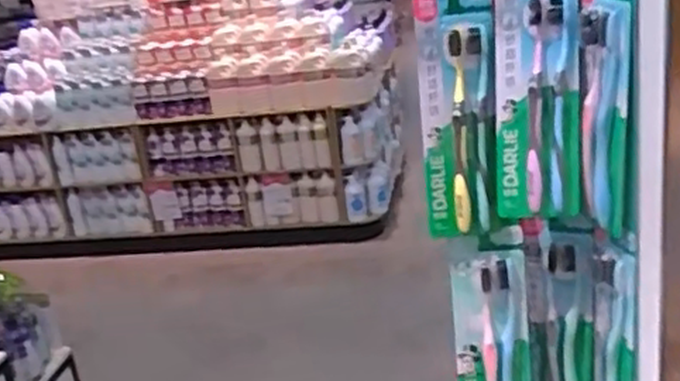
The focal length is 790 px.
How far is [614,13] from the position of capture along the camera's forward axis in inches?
25.05

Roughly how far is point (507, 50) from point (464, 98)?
55mm

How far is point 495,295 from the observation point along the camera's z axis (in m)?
0.754

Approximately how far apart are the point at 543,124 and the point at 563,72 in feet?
0.156

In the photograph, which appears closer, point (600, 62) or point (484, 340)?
point (600, 62)

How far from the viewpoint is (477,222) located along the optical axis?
740 millimetres

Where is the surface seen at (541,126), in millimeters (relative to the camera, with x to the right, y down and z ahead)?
(176, -56, 694)

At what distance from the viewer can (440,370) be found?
7.797 ft

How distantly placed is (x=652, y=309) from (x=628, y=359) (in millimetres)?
65

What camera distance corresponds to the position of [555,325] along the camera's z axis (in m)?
0.791

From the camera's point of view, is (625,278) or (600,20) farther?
(625,278)

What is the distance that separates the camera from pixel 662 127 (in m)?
0.631

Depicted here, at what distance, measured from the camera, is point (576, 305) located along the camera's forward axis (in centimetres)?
77.8

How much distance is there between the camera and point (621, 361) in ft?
2.464

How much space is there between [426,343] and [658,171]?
6.171 ft

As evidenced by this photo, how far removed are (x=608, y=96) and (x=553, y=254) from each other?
180mm

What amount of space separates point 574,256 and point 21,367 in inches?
64.05

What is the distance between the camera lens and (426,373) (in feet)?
7.849

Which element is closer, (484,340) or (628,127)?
(628,127)

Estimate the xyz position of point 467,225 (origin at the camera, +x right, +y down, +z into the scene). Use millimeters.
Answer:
(119, 32, 734)

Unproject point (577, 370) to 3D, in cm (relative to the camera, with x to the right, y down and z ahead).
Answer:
(24.4, 18.4, 80.9)
